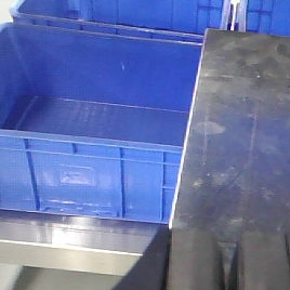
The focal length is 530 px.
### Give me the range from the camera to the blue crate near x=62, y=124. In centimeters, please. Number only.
111.6

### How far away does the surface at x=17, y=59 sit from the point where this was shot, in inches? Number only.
44.3

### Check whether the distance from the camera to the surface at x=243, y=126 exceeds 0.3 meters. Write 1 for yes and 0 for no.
1

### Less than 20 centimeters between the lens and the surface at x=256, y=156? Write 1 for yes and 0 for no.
0

